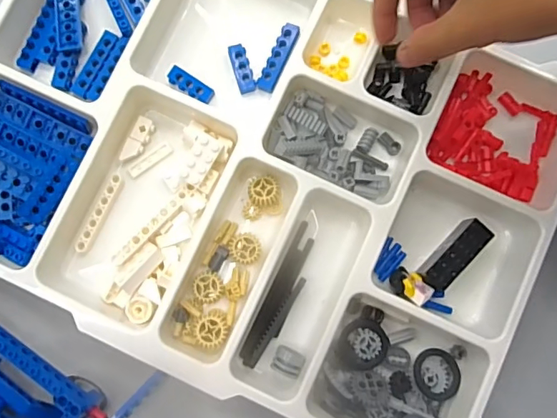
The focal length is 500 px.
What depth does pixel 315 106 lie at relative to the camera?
0.324m

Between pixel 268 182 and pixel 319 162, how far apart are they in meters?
0.035

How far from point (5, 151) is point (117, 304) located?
121 millimetres

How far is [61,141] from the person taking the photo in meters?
0.315

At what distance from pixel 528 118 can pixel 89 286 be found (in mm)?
314

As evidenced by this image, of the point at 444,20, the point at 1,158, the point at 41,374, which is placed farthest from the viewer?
the point at 1,158

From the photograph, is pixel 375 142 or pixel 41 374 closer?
pixel 41 374

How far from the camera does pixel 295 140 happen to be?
12.47 inches

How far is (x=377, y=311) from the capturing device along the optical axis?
0.316 meters

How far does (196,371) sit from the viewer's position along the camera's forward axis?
0.289m

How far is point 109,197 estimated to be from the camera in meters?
0.321

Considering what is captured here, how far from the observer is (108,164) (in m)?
0.325

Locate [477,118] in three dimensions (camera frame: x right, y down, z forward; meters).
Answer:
(0.129, -0.060, 0.329)

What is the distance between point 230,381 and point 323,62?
0.689ft

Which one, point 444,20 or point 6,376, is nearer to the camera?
point 444,20

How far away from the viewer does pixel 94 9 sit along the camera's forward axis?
0.333 m

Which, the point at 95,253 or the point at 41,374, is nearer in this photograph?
the point at 41,374

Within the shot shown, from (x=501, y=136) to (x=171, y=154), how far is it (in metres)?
0.221

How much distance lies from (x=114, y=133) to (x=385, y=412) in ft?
0.808

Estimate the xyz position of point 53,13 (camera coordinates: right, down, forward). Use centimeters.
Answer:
(-15.2, -13.2, 32.6)

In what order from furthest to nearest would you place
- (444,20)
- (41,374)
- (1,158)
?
(1,158), (41,374), (444,20)

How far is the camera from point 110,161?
32.6 centimetres

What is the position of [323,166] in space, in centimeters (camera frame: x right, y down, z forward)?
(2.8, -2.7, 32.0)
